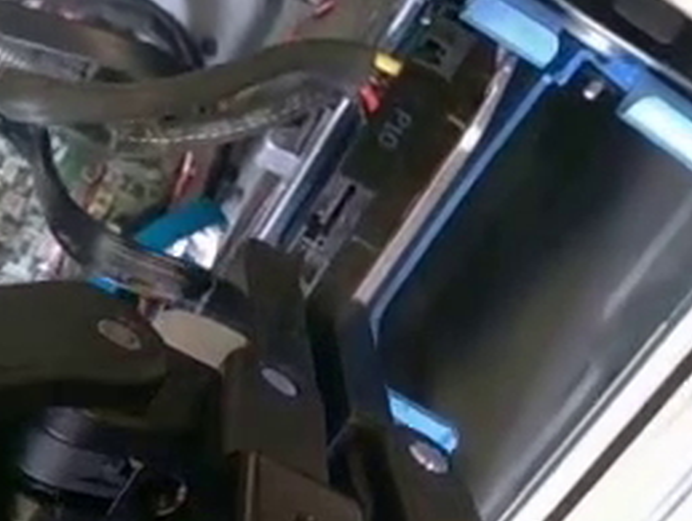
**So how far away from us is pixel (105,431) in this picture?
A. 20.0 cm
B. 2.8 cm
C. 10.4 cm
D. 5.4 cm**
C

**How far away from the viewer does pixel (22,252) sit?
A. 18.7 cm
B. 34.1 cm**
B

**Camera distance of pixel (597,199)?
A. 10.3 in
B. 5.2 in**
A

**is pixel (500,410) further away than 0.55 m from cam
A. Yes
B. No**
B

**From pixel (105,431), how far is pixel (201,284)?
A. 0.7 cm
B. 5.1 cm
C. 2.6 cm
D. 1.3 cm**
B

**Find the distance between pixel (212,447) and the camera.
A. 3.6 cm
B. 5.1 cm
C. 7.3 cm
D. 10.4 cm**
D

